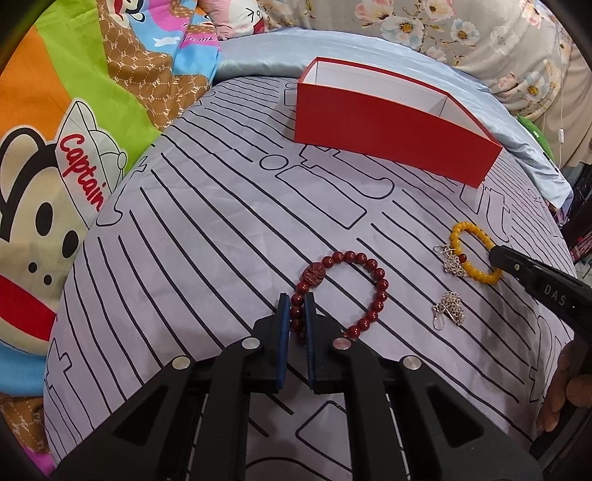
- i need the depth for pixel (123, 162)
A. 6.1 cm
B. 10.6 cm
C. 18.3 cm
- C.
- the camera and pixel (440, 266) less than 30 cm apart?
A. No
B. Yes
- B.
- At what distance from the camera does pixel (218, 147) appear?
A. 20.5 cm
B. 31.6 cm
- A.
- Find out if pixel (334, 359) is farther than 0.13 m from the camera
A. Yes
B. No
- B.
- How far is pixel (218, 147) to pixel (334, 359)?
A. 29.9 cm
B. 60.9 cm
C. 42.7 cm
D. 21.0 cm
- D.
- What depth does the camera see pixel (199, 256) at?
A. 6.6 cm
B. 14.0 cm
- B.
